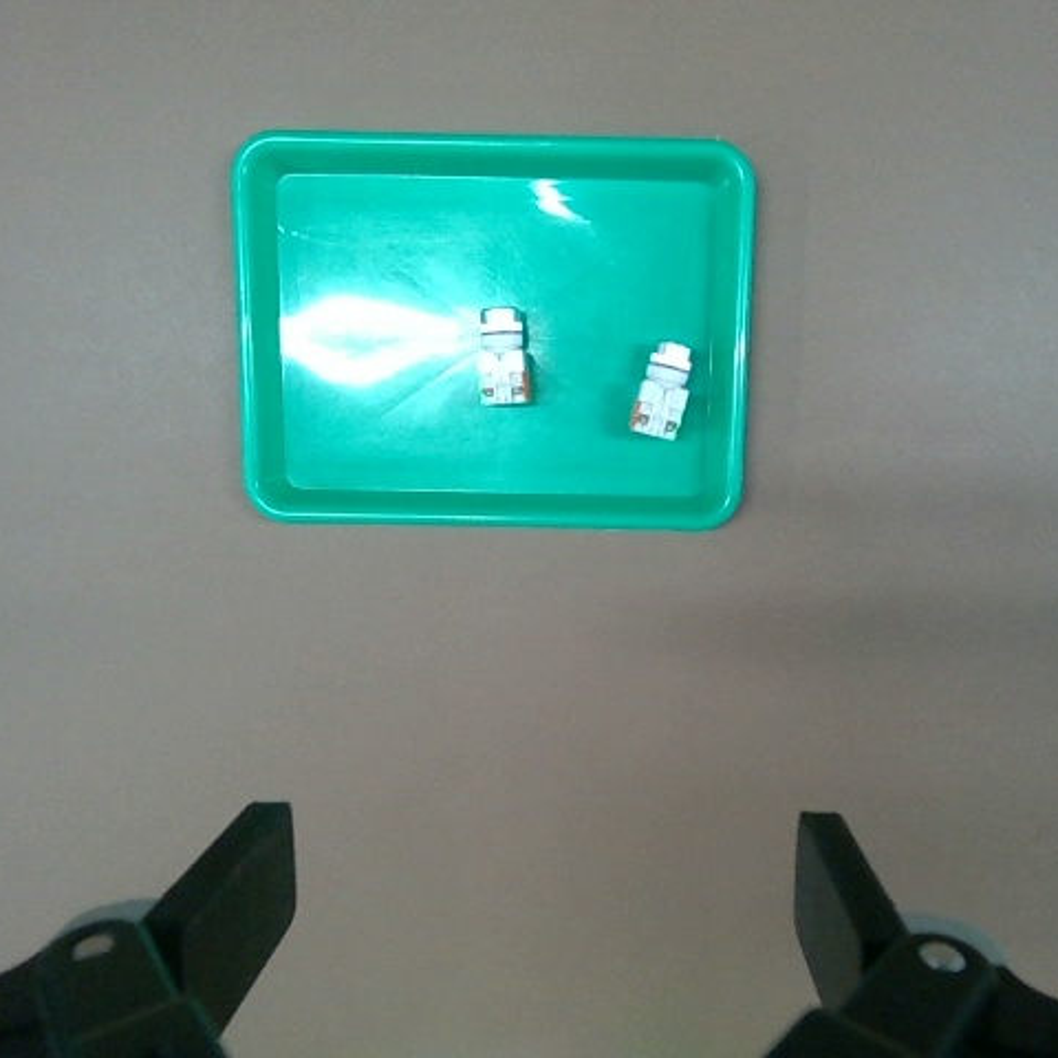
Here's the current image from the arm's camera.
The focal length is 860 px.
Operator: In the real world, how wide is the green tray? In metres, please.
Robot: 0.341m
Operator: What is the distance between the camera and the green tray? In metres, please.
Robot: 0.601m
